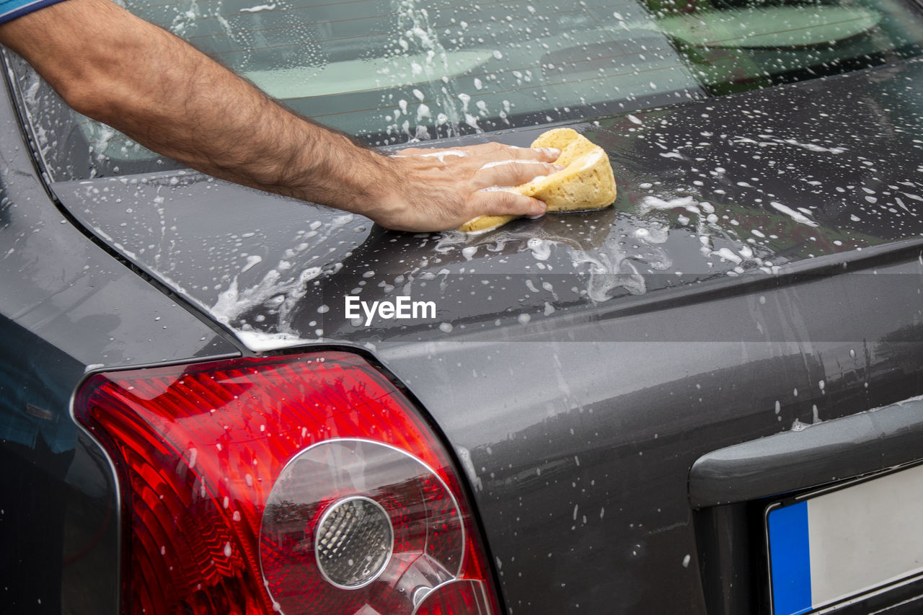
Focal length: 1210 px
Say the depth of the spot at (668, 158). Give it in centimeters. Reply in plain English. The distance between the lens and the spot at (668, 158) is 105.3 centimeters.
Which has the larger distance to the camera, the yellow sponge or the spot at (570, 344)? Reply in plain English. Of the yellow sponge and the spot at (570, 344), the one sitting further away is the yellow sponge.
how far is it the spot at (570, 344) to the yellow sponge seen at (566, 182)
Give it in centimeters. Reply in plain English. The Euclidean distance from the spot at (570, 344) to the yellow sponge seen at (566, 182) measures 19.4 centimeters.
How far away does the spot at (538, 119) sit from the point where this was shot? Give it in centimeters. Reply in plain English. Seen from the camera, the spot at (538, 119) lies at a depth of 114.4 centimeters.
What's the z-distance of the spot at (160, 523) from the camera? Give it in centimeters. Reply in plain English. The photo places the spot at (160, 523) at a depth of 81.6 centimeters.
